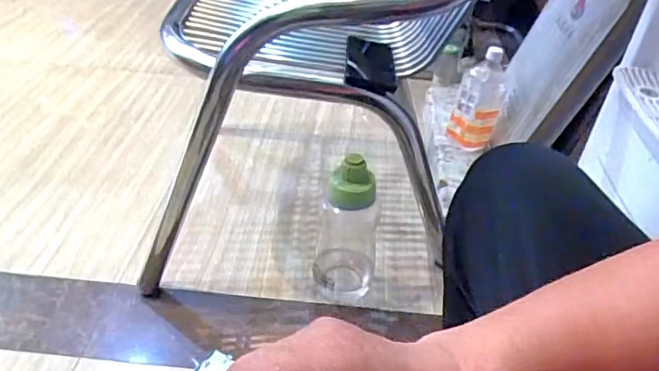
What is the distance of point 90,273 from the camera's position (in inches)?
39.52

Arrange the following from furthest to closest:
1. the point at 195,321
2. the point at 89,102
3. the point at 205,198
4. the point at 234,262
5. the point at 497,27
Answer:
the point at 497,27, the point at 89,102, the point at 205,198, the point at 234,262, the point at 195,321

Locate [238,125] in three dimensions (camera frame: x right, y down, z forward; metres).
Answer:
(-0.234, -0.153, 1.369)

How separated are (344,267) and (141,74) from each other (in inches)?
34.54

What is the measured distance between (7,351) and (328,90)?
635 mm

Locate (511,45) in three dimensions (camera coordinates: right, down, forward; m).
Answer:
(0.697, -0.534, 2.041)

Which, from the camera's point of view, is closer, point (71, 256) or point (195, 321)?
point (195, 321)

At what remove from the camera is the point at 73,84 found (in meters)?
1.50

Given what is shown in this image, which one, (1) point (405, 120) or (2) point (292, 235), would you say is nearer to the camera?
(1) point (405, 120)

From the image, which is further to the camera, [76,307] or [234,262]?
[234,262]

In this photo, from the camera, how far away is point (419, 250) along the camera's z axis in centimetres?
106.1

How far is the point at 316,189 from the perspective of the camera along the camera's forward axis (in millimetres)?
1183

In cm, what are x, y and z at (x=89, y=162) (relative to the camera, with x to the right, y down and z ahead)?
(-52.0, -4.9, 115.7)

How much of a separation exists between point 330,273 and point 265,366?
723 millimetres

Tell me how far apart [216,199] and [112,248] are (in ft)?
0.75

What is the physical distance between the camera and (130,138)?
4.110 feet

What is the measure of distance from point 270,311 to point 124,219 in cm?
36.2

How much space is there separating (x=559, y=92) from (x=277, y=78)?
0.58 metres

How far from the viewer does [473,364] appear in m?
0.28

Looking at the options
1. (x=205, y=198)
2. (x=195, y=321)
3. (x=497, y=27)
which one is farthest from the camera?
(x=497, y=27)

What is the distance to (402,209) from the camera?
1.16 metres

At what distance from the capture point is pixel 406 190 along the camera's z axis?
1214 mm

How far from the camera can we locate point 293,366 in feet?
0.77
